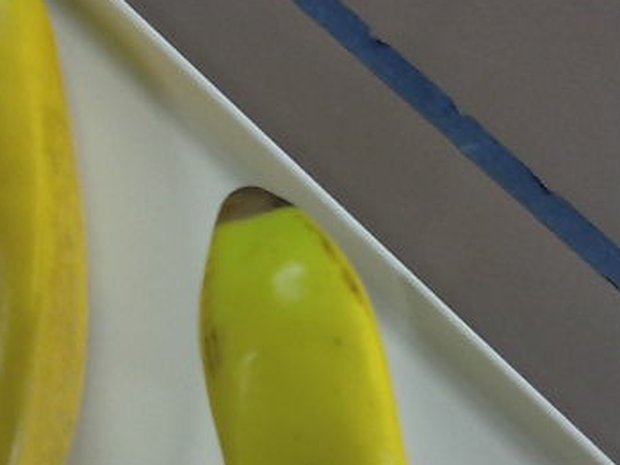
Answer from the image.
Question: How much is the distance from the spot at pixel column 212, row 318 to the spot at pixel column 303, row 455? In m, please. Roughly is fine. Digits only.
Answer: 0.03

Question: The spot at pixel column 560, row 107 from the spot at pixel column 571, row 307, distance? In m, please. Roughly is fine. Digits only.
Answer: 0.06

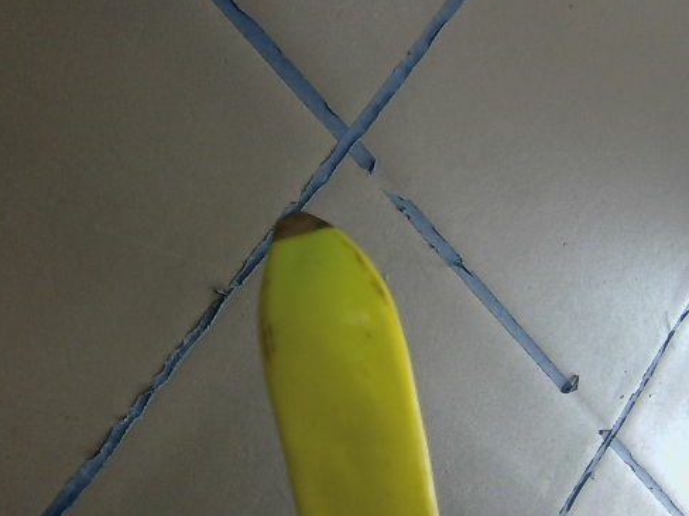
Question: How much is the distance from the spot at pixel column 69, row 38 to the spot at pixel column 662, row 353? In m, please. Roughly is fine. Digits only.
Answer: 0.56

Question: The spot at pixel column 380, row 415 from the spot at pixel column 270, row 268, distance? In m, please. Roughly is fine. Digits only.
Answer: 0.04

